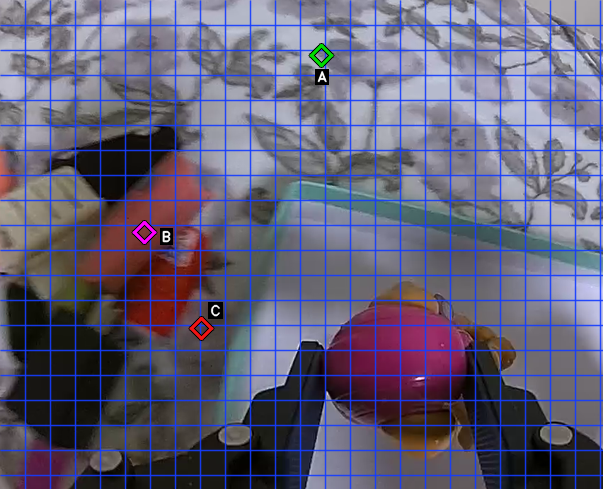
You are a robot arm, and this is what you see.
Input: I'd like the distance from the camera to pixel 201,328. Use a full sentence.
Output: From the lens, pixel 201,328 is about 0.195 m away.
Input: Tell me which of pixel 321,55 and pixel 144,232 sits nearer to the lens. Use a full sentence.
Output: Between pixel 321,55 and pixel 144,232, the one more in the foreground is pixel 144,232.
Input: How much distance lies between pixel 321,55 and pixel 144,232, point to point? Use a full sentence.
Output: Taking depth into account, pixel 321,55 and pixel 144,232 are 0.168 m apart.
